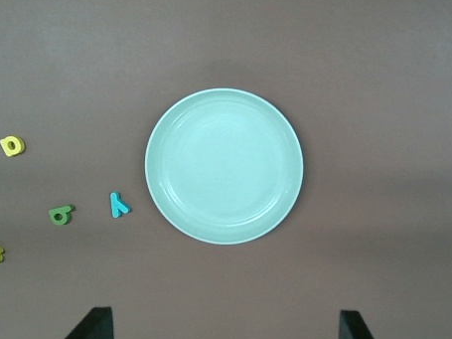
The green plate @ column 225, row 159 is roughly 20 cm across.
The photo places the green plate @ column 225, row 159 at a depth of 50 cm.
